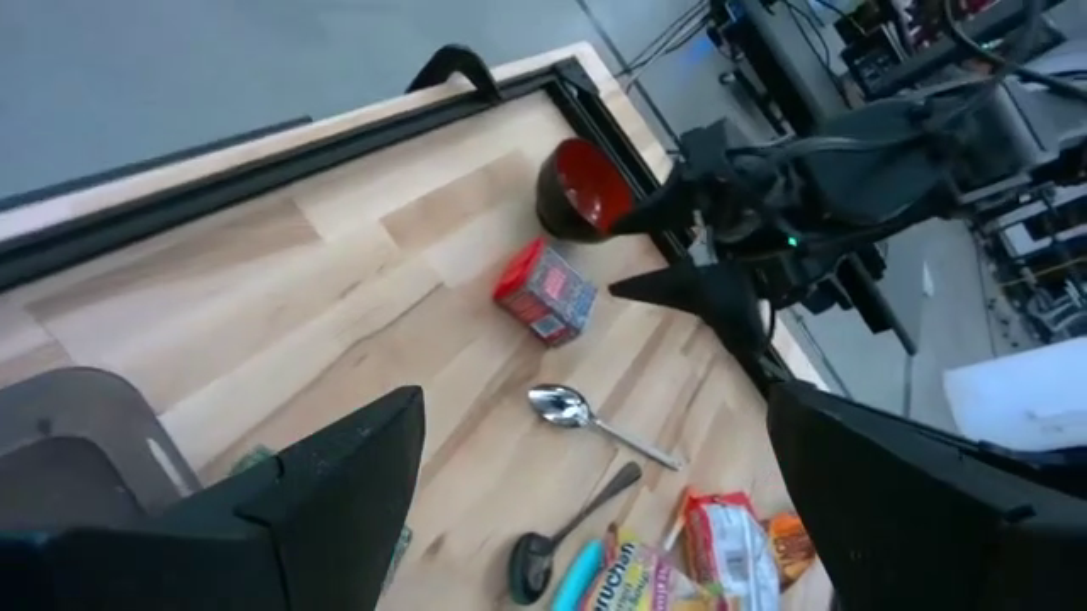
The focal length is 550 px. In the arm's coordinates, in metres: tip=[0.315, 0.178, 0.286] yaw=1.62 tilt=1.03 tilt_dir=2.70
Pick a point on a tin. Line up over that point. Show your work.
Tin: at (547, 289)
Going straight down, the gripper lands at: (247, 544)
Offset right in the picture ~ 0.188 m
Offset up in the picture ~ 0.222 m
Picture right, in the arm's axes = (cos(yaw), sin(yaw)) = (cos(1.62), sin(1.62)) = (-0.049, 0.999)
Picture up, in the arm's axes = (-sin(yaw), cos(yaw)) = (-0.999, -0.049)
Move = offset right * picture right + offset up * picture up = 0.188 * (-0.049, 0.999) + 0.222 * (-0.999, -0.049) = (-0.231, 0.177) m
Target = tip + move = (0.315, 0.178) + (-0.231, 0.177) = (0.084, 0.355) m
Distance to move = sqrt((-0.231)**2 + 0.177**2) = 0.291 m
Lined up to begin with (within 0.02 m)? 0.291 >= 0.02, so no
